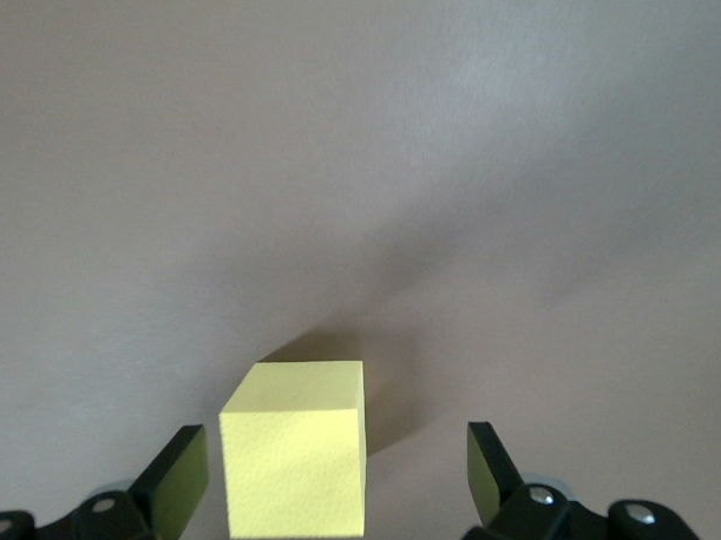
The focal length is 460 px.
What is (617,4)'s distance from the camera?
223mm

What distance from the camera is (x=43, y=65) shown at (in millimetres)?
239

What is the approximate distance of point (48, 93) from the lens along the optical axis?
0.791ft

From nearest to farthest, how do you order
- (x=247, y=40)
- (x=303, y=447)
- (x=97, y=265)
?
(x=303, y=447) < (x=247, y=40) < (x=97, y=265)

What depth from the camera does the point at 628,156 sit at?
234 mm

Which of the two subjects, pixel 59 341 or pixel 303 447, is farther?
pixel 59 341

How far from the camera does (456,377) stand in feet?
0.839

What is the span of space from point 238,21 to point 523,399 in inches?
9.99

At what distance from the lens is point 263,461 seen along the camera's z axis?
200mm

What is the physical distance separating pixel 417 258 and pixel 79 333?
0.641 feet

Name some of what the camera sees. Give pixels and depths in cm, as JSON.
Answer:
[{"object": "loose yellow block", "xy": [296, 449], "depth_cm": 19.8}]

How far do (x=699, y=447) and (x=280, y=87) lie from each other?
306 mm

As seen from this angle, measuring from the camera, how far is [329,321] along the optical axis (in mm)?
254

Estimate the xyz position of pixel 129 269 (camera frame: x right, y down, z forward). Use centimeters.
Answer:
(-12.8, 0.0, 25.4)

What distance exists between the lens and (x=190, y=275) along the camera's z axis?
25.3cm

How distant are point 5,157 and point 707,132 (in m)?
0.372

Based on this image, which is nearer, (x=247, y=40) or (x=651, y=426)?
(x=247, y=40)

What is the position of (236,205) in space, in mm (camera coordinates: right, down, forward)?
(-67, -35, 246)
